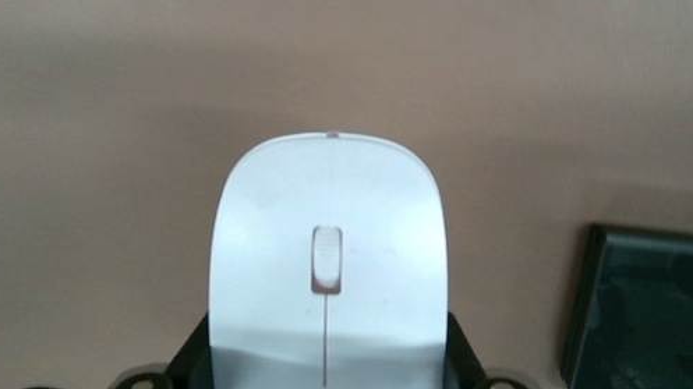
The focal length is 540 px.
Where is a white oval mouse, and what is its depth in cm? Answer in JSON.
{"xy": [328, 269], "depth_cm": 12.5}
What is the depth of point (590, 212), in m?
0.239
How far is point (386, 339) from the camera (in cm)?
12.7
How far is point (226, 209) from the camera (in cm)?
12.7
